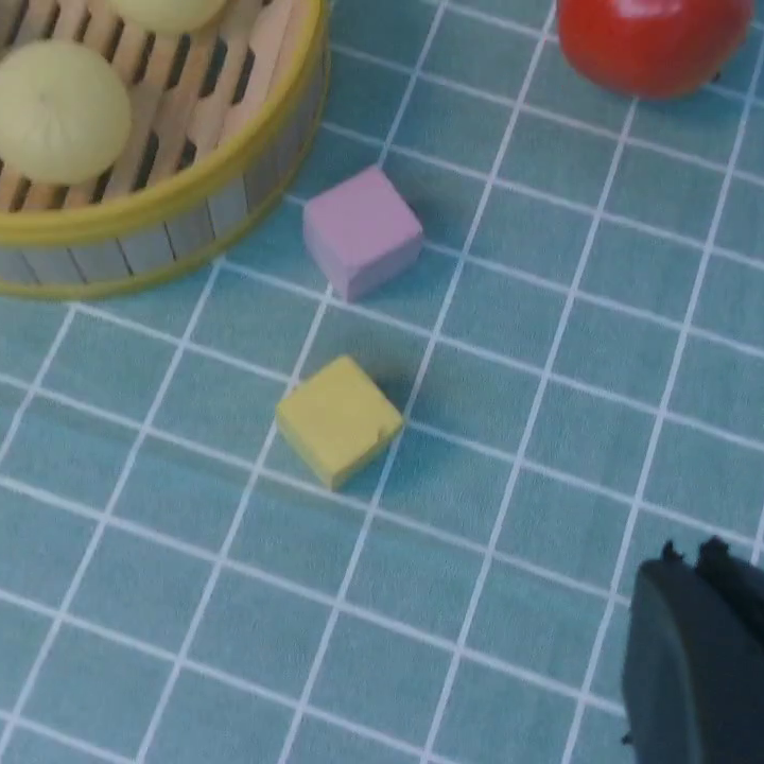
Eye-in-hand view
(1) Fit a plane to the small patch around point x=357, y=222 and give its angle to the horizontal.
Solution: 0 deg
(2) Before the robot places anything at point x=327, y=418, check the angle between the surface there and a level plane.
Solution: 1 deg
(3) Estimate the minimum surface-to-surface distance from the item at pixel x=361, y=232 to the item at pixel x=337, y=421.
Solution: 37mm
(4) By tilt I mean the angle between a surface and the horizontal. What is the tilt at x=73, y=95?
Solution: 21 deg
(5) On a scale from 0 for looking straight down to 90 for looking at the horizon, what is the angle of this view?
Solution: 19 deg
